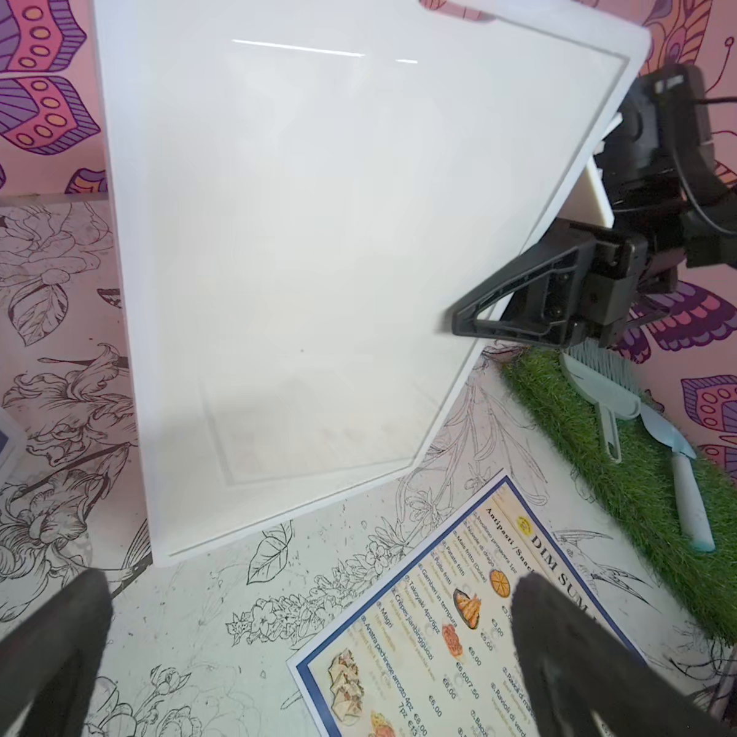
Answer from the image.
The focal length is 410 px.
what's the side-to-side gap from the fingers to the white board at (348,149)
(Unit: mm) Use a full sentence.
The side-to-side move that centers the gripper on the white board at (348,149) is 13 mm to the right.
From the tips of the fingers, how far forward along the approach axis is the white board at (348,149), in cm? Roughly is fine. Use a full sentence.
Depth-wise, along the approach, the white board at (348,149) lies in front of the fingers by 11 cm.
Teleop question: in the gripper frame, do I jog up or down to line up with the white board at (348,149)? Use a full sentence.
In the tool frame, the vertical direction toward the white board at (348,149) is up.
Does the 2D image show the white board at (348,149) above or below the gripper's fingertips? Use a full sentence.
In the 2D image, the white board at (348,149) is above the gripper's fingertips.
